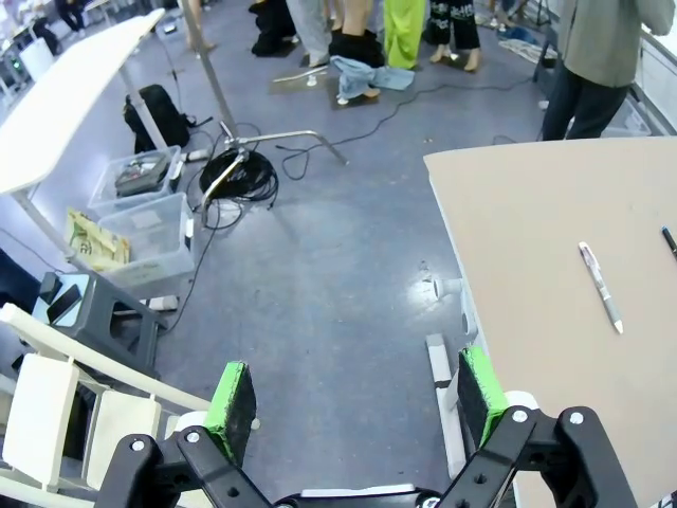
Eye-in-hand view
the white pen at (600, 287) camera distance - 0.43 m.
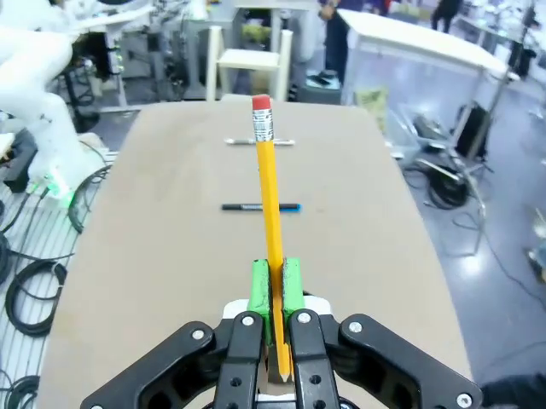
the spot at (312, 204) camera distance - 0.53 m.
